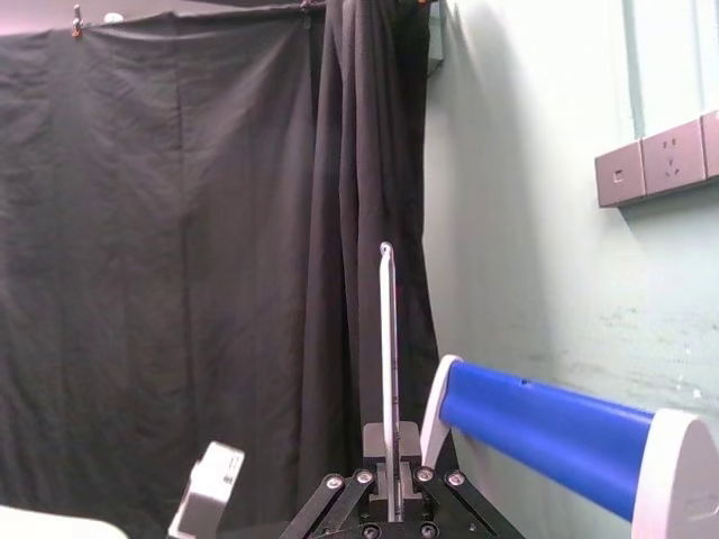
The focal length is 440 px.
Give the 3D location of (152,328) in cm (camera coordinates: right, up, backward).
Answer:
(-58.2, -14.3, -121.1)

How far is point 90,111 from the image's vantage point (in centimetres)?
126.1

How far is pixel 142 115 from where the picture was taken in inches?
49.16

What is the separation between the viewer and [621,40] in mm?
720

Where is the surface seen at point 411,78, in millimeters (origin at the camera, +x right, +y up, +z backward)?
(128, 535, -1185)

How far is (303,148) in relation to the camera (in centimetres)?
120.3

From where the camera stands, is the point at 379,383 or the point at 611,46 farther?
the point at 379,383

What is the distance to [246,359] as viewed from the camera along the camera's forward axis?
1185 mm

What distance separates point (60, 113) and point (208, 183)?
498mm

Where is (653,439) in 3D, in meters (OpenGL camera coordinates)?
(0.177, -0.100, -0.269)

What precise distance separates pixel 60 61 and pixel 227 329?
936 mm

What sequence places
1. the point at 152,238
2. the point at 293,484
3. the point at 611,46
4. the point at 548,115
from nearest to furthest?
the point at 611,46 → the point at 548,115 → the point at 293,484 → the point at 152,238

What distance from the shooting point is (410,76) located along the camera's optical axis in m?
1.182

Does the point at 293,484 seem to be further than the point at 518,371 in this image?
Yes

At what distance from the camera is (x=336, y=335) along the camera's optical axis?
105.7 cm

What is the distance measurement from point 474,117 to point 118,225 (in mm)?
1017

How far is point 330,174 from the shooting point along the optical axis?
3.604ft

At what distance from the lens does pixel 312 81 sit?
1.226 meters

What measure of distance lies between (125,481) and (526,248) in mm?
1200

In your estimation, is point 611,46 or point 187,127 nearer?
point 611,46

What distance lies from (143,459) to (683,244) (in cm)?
131.8

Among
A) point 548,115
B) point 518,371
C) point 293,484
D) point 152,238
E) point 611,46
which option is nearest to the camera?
point 611,46

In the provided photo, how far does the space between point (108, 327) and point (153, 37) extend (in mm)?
837
